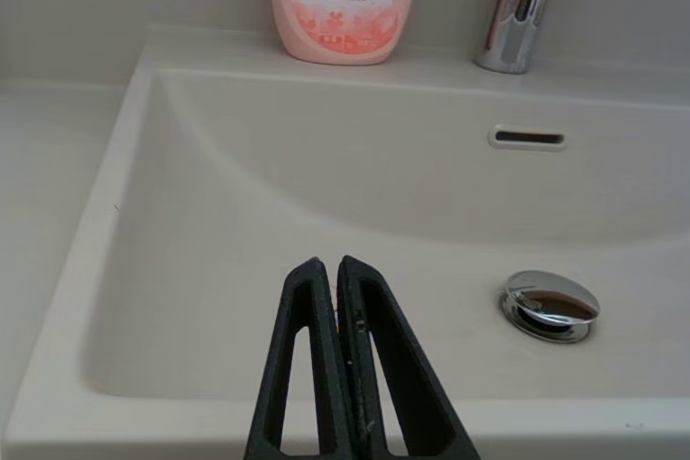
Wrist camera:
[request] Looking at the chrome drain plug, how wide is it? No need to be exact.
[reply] Approximately 6 centimetres.
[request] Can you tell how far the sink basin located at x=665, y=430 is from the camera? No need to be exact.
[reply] Approximately 18 centimetres.
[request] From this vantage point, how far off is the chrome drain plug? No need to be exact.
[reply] Approximately 41 centimetres.
